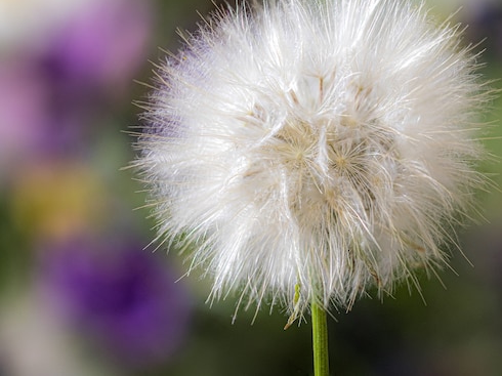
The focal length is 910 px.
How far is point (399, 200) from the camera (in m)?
0.179
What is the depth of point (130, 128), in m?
0.226
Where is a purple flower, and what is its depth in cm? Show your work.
Pixel: (119, 296)
Opposite edges: (49, 248), (180, 340)
Size in pixels = √((180 − 49)² + (340 − 248)²) = 160 px
Actual size ≈ 4.0 cm
Depth = focal length × actual size ÷ size in pixels = 910 × 4.0 ÷ 160 = 22.8 cm
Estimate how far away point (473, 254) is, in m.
0.214
